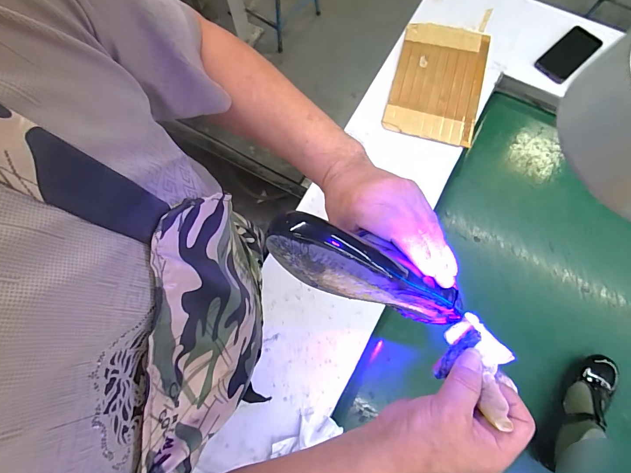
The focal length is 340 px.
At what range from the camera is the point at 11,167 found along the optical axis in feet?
0.48

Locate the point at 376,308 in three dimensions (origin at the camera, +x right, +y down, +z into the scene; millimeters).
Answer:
(113, 133, 636)

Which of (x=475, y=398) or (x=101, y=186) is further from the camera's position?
(x=475, y=398)

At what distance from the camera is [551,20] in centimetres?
82.4

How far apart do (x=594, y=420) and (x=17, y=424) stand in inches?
29.53

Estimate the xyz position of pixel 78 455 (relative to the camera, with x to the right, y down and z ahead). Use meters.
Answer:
(-0.124, 0.115, 0.181)

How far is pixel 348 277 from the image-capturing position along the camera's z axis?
9.89 inches

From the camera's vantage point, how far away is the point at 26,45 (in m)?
0.16

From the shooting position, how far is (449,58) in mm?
809

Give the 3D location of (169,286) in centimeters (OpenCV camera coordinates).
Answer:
(-9.4, 3.2, 22.2)

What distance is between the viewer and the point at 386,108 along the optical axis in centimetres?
76.8

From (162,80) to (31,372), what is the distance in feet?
0.74

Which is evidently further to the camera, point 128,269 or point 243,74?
point 243,74

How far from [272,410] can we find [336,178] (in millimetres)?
457

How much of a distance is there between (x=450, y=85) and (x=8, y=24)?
814mm

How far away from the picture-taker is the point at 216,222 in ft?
0.88

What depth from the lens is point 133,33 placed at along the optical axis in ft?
0.78

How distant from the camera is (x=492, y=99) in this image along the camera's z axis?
839 mm

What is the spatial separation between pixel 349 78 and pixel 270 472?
224.8 centimetres

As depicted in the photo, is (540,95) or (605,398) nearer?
(605,398)

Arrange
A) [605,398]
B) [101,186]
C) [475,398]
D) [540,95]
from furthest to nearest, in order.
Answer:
[540,95]
[605,398]
[475,398]
[101,186]

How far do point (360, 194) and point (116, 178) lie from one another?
18.9 cm

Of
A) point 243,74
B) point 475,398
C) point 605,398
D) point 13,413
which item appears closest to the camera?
point 13,413
